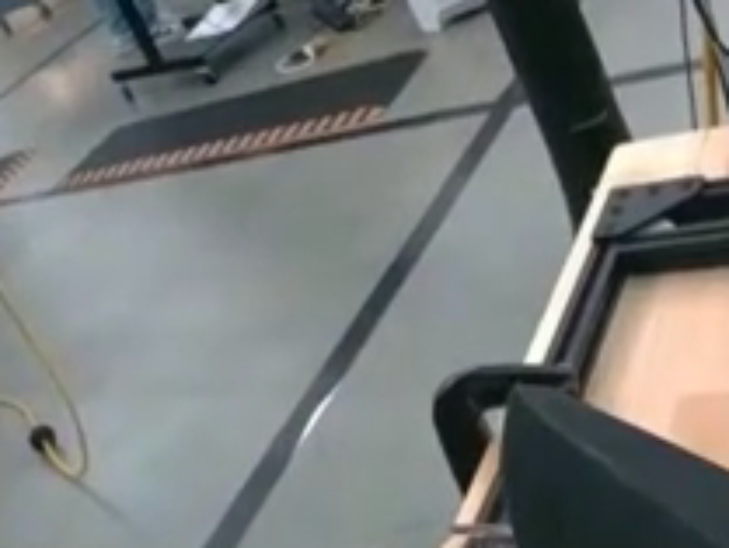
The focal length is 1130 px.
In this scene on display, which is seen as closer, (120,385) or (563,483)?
(563,483)

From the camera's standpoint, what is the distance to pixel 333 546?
1.992 metres

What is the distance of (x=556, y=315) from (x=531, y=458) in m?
0.613

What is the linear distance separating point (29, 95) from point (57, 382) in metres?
3.001

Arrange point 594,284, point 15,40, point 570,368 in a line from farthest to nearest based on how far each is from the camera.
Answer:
point 15,40 > point 594,284 > point 570,368

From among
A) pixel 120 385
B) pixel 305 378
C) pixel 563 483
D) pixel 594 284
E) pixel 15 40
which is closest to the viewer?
pixel 563 483

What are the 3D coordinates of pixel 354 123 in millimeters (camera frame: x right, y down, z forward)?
(-47, -472, 3599)

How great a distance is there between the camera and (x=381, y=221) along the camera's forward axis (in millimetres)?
2974

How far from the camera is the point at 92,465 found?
2.486 meters

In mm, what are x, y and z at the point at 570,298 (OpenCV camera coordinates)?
(120, 14, 725)

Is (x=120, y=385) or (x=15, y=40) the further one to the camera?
(x=15, y=40)

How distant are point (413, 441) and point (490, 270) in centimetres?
55.3

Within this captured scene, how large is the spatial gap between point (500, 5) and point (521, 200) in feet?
2.878

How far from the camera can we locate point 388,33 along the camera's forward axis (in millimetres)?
4199

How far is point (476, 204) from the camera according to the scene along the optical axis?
2.870 metres

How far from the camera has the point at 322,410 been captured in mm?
2358

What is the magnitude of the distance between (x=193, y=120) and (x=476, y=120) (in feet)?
4.441

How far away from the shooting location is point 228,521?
7.083 feet

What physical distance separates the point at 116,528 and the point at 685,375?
5.926ft

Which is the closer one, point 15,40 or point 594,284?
point 594,284

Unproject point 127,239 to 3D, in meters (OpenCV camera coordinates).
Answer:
(-0.756, -0.110, 3.522)

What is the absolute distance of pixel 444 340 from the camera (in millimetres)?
2415

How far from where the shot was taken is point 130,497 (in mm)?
2338
